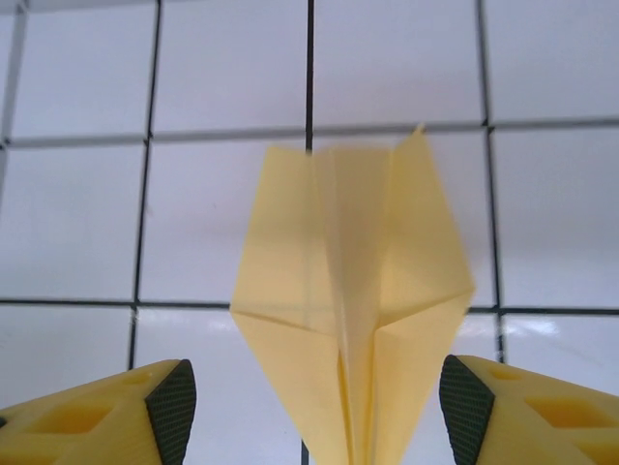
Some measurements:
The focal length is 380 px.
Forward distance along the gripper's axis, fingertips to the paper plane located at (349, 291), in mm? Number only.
104
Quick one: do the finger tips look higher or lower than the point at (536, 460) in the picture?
higher
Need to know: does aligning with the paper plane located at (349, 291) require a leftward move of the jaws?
no
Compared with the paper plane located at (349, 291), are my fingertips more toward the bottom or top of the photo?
bottom
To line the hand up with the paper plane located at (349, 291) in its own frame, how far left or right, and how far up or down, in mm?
right by 19 and down by 46
